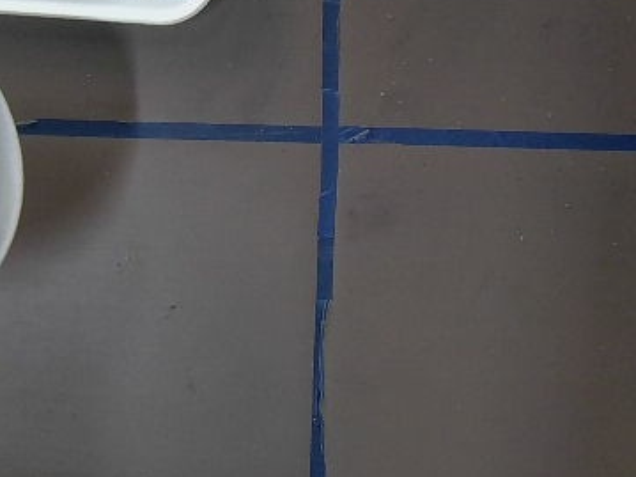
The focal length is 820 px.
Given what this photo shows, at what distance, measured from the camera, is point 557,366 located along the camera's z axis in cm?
51.4

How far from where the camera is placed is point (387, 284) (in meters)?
0.51

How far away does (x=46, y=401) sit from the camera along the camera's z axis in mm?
530

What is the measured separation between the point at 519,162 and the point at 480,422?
16.7cm

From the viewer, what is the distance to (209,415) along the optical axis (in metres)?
0.53

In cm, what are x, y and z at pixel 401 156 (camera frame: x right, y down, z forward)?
(5.0, -4.9, 48.9)

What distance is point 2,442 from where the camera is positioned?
1.764 ft

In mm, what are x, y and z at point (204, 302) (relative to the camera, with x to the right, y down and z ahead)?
(-70, 39, 513)

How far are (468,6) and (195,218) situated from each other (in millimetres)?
205

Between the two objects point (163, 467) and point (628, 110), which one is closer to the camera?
point (628, 110)

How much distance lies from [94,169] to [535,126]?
0.26m

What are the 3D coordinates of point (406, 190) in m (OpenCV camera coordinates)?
(0.053, -0.029, 0.493)

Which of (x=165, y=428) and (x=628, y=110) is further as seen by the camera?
(x=165, y=428)

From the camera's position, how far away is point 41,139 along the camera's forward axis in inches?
19.45

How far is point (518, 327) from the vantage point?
510mm

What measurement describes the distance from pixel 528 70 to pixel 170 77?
210mm

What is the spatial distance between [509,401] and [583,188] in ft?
0.46

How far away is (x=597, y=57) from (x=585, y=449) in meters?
0.24

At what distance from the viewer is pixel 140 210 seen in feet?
1.65

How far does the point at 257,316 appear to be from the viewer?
0.51 m
